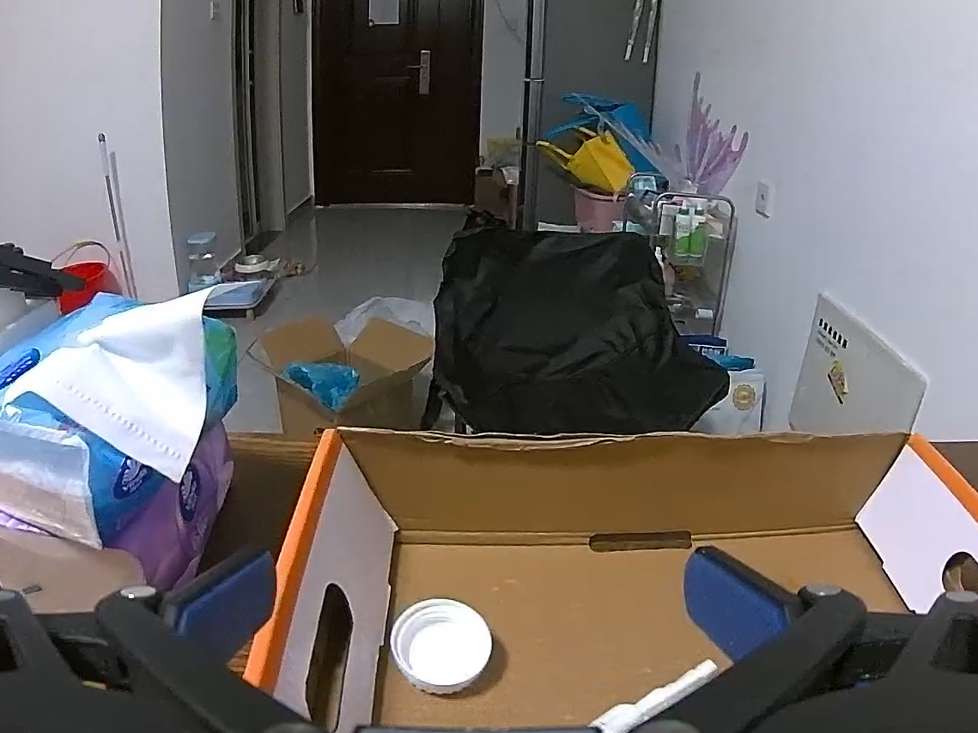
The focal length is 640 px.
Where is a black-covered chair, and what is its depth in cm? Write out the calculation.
Position in the image: (572, 330)
Endpoints: (434, 324), (689, 344)
Apparent span = sqrt((689 - 434)^2 + (344 - 324)^2) = 256 px
Physical span ≈ 50.9 cm
Depth = focal length * physical span / apparent span = 640 * 50.9 / 256 = 127.2 cm
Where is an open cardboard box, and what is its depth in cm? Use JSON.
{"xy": [623, 475], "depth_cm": 31.9}
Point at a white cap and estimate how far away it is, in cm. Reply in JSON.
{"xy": [440, 647], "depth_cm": 25.6}
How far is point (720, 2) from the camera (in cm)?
169.0
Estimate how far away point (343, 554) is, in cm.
26.1
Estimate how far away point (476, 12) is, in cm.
378.0
